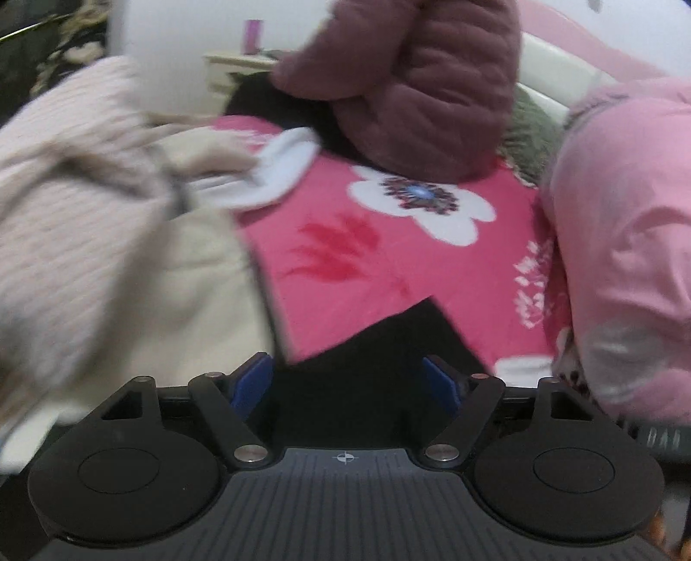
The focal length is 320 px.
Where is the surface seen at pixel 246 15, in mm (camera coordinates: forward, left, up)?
(998, 440, 1178)

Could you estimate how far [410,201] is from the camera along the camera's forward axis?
43.4 centimetres

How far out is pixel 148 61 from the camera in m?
0.915

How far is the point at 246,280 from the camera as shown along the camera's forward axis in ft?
0.759

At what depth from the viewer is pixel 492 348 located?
10.44 inches

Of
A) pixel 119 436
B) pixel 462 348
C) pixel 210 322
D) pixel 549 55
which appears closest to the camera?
pixel 119 436

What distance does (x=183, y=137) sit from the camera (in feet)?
0.887

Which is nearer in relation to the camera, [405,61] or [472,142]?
[405,61]

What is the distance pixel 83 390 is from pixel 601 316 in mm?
366

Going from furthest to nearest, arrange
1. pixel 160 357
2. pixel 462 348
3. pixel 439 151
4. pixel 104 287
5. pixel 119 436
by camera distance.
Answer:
pixel 439 151
pixel 462 348
pixel 160 357
pixel 104 287
pixel 119 436

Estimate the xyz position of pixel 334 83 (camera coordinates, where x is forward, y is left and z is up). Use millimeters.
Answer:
(427, 20, 308)

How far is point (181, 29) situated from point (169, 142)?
1.240m

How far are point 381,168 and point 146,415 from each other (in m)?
0.508

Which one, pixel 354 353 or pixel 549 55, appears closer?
pixel 354 353

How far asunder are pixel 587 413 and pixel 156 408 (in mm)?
115

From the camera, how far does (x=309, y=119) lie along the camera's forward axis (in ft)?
1.703

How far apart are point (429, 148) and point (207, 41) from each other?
4.023 ft

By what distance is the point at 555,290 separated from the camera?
339mm

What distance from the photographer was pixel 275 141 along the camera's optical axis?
16.96 inches

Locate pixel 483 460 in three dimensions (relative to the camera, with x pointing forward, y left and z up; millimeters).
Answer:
(56, -29, -37)

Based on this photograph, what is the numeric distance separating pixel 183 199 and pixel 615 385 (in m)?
0.368

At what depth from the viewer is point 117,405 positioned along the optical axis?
0.072 m

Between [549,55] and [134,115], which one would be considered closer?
[134,115]
